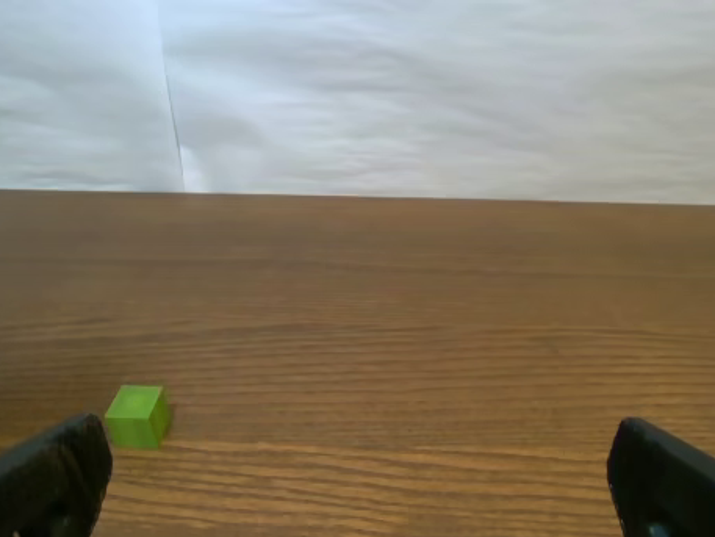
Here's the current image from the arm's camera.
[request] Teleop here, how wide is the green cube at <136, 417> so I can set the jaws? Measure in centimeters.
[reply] 3.7 cm
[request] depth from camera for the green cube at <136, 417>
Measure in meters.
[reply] 0.302 m
